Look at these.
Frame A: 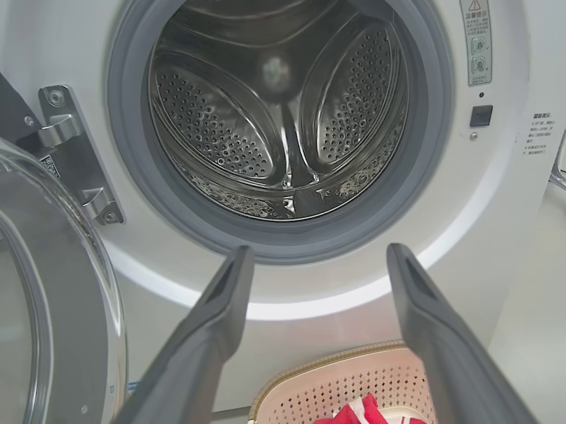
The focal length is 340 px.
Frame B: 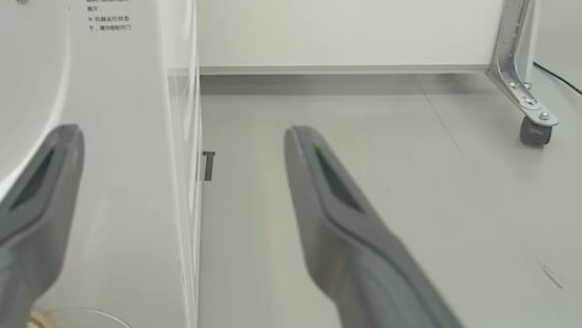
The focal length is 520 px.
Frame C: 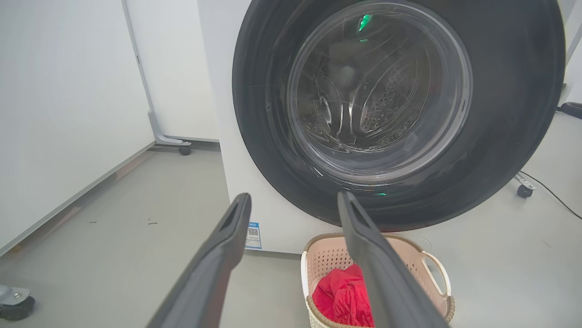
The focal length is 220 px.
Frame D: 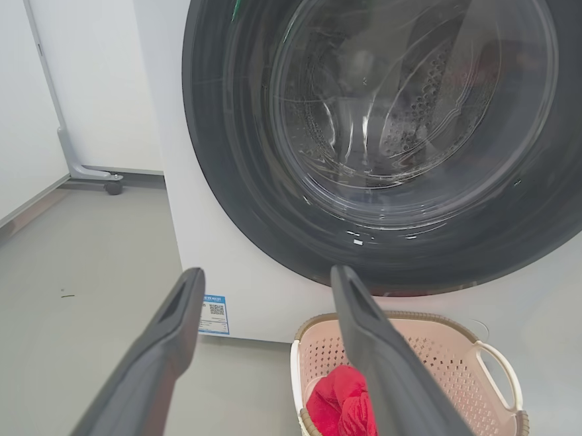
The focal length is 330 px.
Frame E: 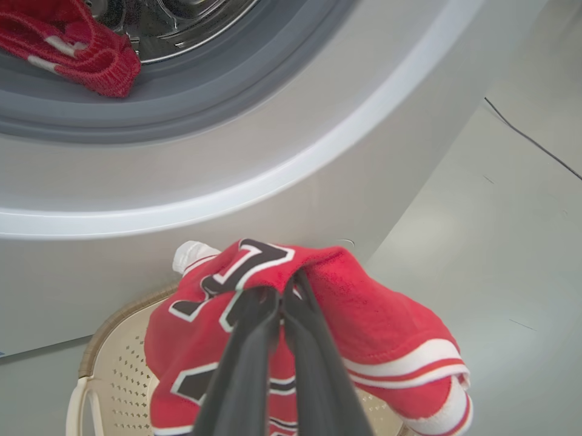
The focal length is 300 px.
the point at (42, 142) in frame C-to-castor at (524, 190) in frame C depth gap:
29.2 centimeters
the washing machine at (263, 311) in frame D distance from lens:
53.2 centimeters
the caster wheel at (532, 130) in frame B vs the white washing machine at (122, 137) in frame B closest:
the white washing machine
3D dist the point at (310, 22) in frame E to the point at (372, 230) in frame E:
26.0 centimeters
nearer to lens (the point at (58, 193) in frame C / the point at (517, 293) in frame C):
the point at (517, 293) in frame C
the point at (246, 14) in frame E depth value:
17.1 centimeters
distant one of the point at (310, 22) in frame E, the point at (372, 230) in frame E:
the point at (372, 230) in frame E
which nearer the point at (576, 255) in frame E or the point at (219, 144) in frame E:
the point at (219, 144) in frame E
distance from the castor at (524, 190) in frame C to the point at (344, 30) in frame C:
107.2 centimeters
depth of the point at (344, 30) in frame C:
35.4 centimeters
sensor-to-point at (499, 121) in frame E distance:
88.6 centimeters
